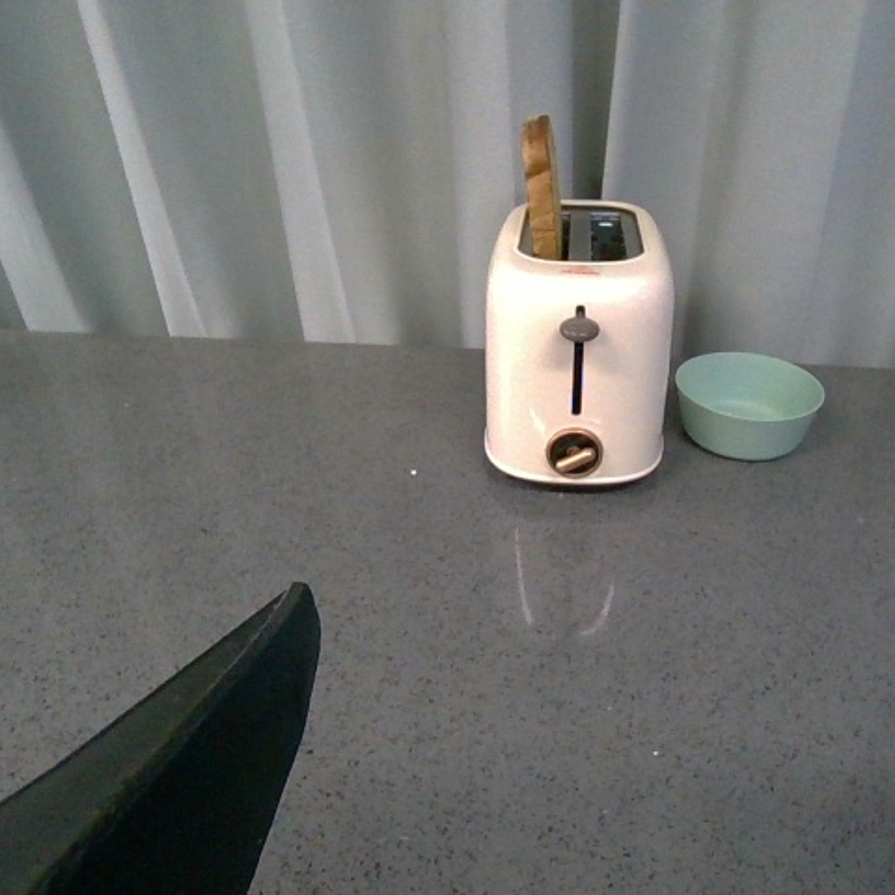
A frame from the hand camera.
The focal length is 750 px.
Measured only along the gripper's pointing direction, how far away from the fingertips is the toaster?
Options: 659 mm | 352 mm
352 mm
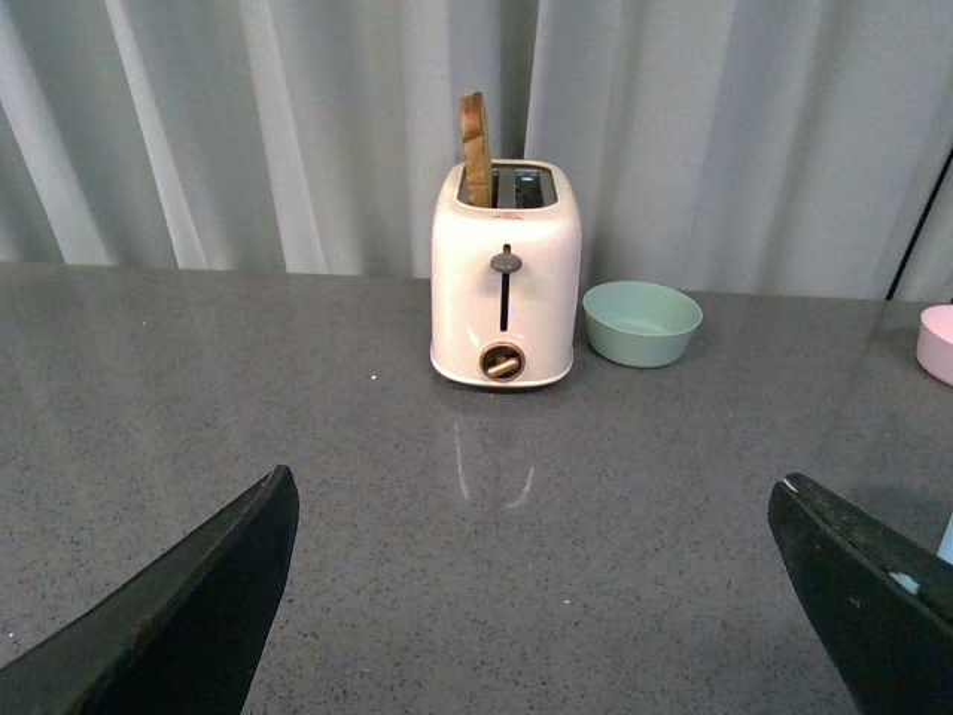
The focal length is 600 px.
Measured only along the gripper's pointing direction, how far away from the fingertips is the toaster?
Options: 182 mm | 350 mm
350 mm
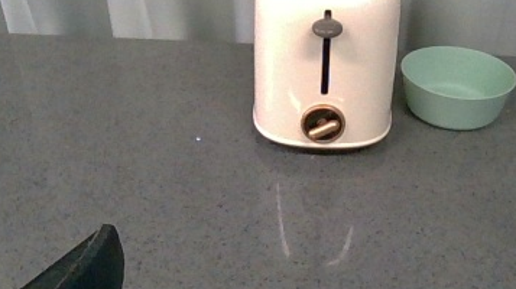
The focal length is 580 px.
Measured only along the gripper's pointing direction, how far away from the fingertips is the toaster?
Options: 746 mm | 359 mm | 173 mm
359 mm
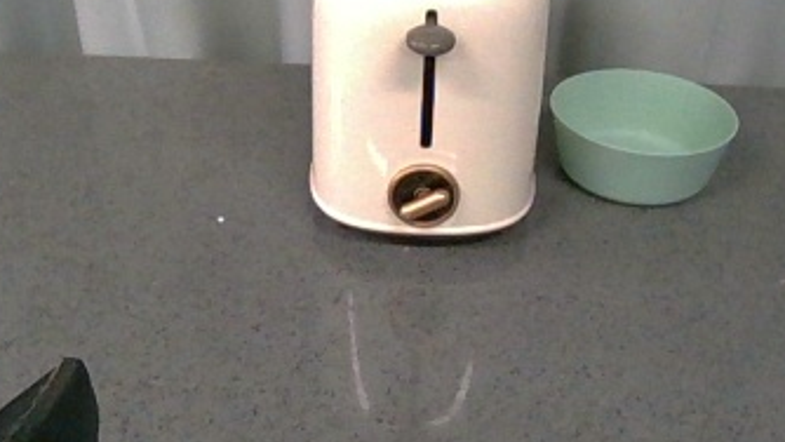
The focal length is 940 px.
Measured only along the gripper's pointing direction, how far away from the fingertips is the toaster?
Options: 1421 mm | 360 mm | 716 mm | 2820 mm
360 mm
